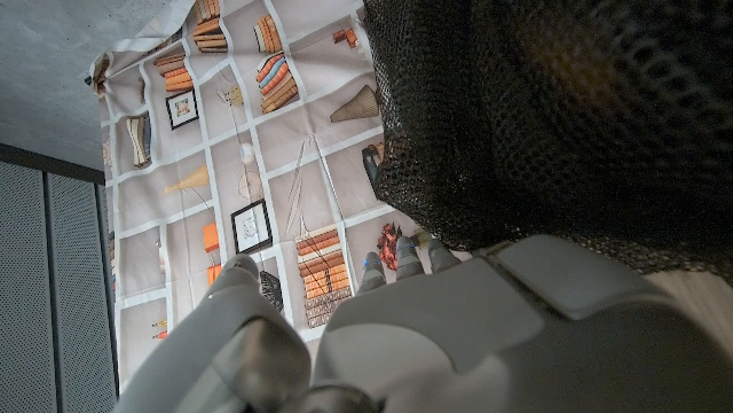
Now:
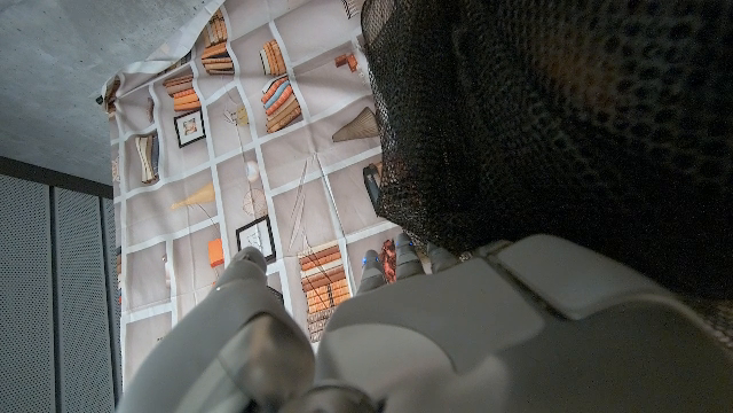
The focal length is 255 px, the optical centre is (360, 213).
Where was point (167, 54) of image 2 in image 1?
[157, 31]
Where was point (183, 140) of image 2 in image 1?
[176, 121]
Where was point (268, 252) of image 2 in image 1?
[265, 237]
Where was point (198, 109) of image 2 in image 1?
[191, 89]
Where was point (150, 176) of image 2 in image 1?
[142, 159]
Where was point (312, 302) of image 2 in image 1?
[309, 287]
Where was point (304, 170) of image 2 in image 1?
[300, 152]
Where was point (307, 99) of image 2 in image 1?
[304, 77]
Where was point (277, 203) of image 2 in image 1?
[273, 186]
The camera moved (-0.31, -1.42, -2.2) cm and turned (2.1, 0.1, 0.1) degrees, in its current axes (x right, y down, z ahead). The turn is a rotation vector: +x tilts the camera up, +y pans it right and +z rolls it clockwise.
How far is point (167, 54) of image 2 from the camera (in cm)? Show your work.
In image 1: (157, 31)
Lens distortion: small, but non-square pixels can throw off triangulation
Depth ≈ 83.0 cm
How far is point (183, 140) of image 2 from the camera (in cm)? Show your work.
In image 1: (176, 121)
Lens distortion: small, but non-square pixels can throw off triangulation
Depth ≈ 76.9 cm
